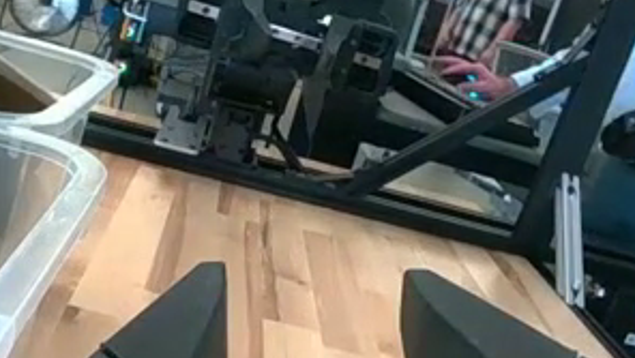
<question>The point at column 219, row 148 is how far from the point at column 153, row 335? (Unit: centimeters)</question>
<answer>Approximately 67.9 centimetres.</answer>
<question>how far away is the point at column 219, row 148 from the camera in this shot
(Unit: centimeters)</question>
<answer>Approximately 74.9 centimetres.</answer>
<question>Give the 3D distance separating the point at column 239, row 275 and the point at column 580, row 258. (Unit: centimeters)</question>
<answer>Approximately 41.3 centimetres.</answer>
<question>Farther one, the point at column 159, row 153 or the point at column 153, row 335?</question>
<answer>The point at column 159, row 153.</answer>
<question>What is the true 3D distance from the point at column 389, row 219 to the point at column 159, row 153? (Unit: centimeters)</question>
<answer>Approximately 25.9 centimetres.</answer>
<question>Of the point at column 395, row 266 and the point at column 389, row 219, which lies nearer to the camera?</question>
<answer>The point at column 395, row 266.</answer>
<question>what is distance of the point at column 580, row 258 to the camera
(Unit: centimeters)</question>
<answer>Approximately 77.1 centimetres.</answer>
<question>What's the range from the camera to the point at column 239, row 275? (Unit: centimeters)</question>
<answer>Approximately 54.1 centimetres.</answer>
